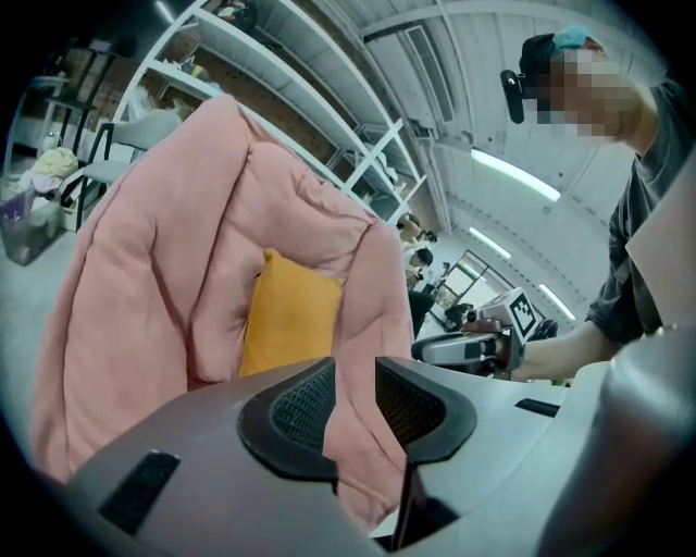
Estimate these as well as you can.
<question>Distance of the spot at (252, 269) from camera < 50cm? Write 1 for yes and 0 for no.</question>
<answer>1</answer>
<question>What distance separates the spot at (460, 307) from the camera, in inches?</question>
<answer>about 167.1in</answer>
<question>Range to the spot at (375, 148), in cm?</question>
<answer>about 142.6cm</answer>
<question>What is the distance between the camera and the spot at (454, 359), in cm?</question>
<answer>about 15.8cm</answer>
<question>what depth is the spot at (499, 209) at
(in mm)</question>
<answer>about 2446mm</answer>
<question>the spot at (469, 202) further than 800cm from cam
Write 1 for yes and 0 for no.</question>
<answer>0</answer>
